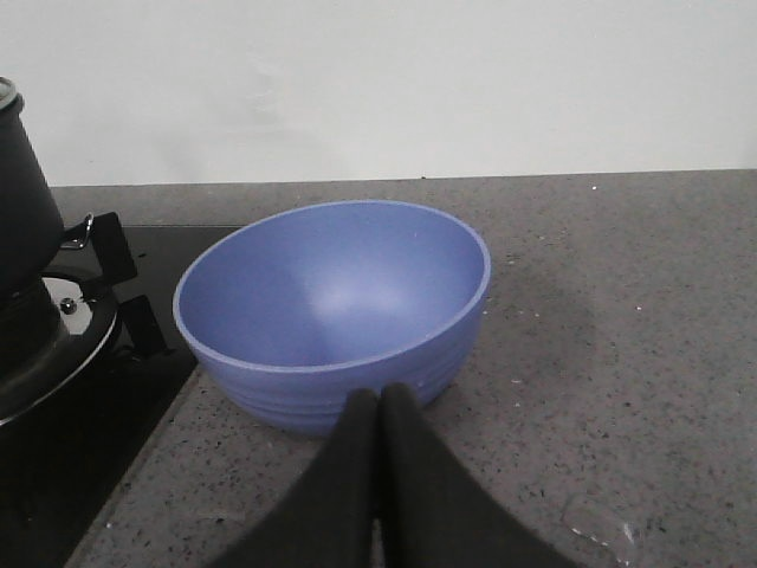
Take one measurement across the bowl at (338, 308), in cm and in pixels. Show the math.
Actual span ≈ 13.1 cm
Edges: (196, 356), (491, 265)
Apparent span = √((491 − 196)² + (356 − 265)²) = 309 px
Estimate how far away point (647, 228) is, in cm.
42.1
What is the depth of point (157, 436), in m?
0.295
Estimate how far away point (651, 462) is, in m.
0.251
